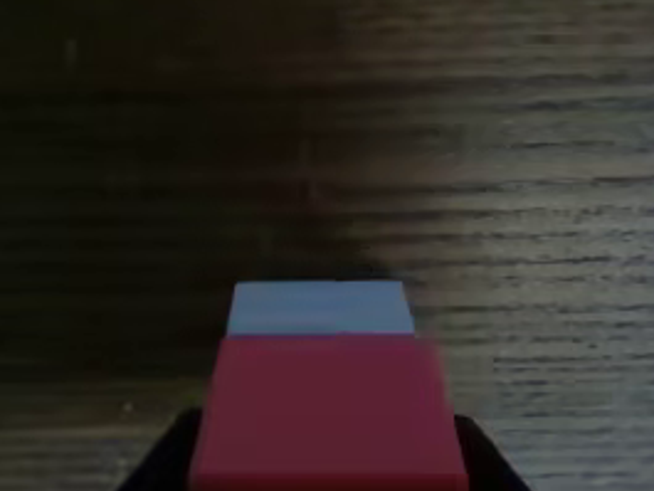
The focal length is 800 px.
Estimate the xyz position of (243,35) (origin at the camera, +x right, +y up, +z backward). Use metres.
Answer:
(-0.012, 0.030, -0.111)

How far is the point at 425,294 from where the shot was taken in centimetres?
12.6

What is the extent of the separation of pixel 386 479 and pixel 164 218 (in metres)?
0.06

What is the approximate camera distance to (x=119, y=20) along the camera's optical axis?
110 mm

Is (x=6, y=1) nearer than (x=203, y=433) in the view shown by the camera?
No

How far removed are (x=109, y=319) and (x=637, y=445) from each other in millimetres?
89

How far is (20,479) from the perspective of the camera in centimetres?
13.4

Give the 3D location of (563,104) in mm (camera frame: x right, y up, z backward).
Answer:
(35, 21, -116)

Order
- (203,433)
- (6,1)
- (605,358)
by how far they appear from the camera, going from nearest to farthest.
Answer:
1. (203,433)
2. (6,1)
3. (605,358)

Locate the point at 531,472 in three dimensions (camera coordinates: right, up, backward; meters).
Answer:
(0.034, -0.038, -0.138)

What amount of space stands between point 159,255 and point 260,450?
0.163ft

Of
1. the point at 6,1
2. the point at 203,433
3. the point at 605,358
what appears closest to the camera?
the point at 203,433

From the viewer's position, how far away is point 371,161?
0.12m

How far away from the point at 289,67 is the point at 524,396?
0.07 metres

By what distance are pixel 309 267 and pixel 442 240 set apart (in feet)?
0.07

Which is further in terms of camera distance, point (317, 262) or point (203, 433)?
point (317, 262)

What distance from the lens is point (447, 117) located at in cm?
11.6

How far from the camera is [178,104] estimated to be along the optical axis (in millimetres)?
114

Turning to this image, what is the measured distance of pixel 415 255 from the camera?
12.4 cm

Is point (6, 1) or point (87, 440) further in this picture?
point (87, 440)

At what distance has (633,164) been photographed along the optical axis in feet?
0.39

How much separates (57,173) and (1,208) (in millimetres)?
10

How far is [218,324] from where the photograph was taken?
0.13m
